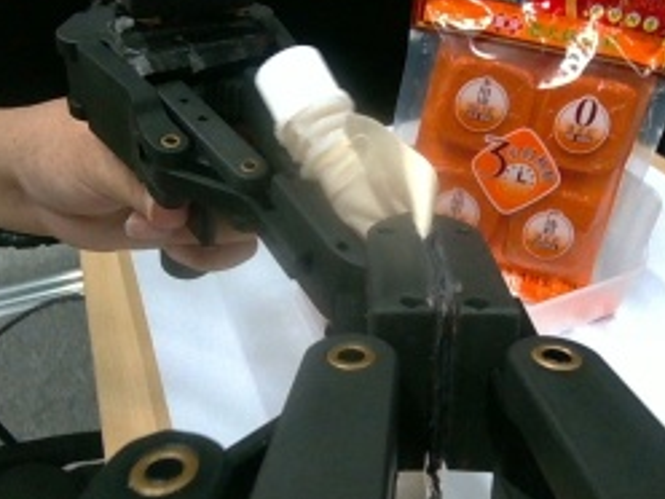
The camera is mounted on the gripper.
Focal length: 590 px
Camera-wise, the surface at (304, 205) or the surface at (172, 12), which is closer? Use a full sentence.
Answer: Of the surface at (304, 205) and the surface at (172, 12), the shallower in depth is the surface at (304, 205).
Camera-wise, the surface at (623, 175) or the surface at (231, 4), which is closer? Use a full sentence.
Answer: Of the surface at (623, 175) and the surface at (231, 4), the shallower in depth is the surface at (231, 4).
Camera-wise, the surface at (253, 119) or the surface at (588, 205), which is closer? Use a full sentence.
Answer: Of the surface at (253, 119) and the surface at (588, 205), the shallower in depth is the surface at (253, 119).
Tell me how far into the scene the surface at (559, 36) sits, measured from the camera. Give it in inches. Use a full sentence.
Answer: The z-distance from the camera to the surface at (559, 36) is 15 inches.
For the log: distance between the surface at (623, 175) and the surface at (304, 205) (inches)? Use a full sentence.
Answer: The 3D distance between the surface at (623, 175) and the surface at (304, 205) comes to 13 inches.
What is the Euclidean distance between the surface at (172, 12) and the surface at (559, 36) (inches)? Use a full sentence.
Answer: The direct distance between the surface at (172, 12) and the surface at (559, 36) works out to 11 inches.
